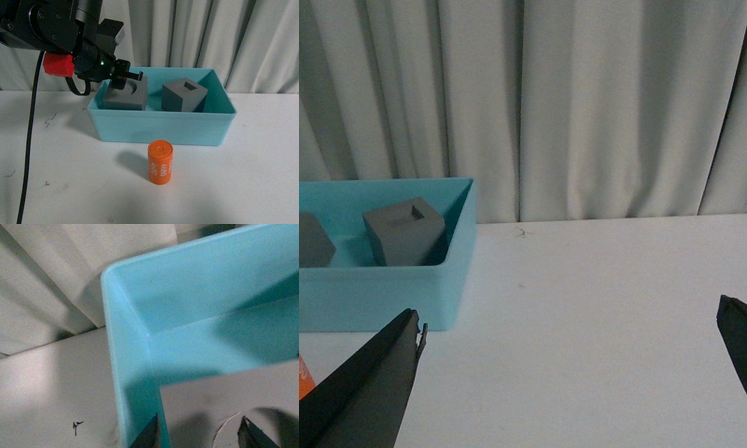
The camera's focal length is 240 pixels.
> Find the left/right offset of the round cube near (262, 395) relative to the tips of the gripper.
About 1.6 inches to the right, I think.
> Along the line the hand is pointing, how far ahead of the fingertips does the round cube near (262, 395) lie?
1.2 inches ahead.
